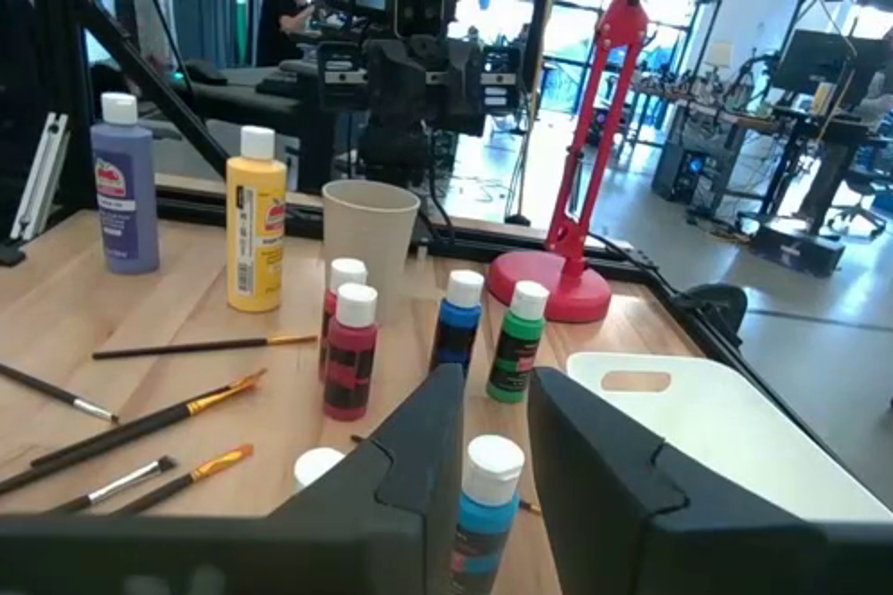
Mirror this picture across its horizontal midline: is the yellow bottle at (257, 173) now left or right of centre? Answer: Left
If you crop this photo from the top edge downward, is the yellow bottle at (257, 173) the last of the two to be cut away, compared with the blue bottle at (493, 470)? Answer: No
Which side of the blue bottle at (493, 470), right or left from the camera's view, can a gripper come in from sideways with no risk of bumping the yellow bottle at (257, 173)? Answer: Right
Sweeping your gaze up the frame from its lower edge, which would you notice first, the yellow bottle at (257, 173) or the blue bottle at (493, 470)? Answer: The blue bottle
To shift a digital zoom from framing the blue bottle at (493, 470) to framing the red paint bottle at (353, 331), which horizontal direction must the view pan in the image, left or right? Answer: Left
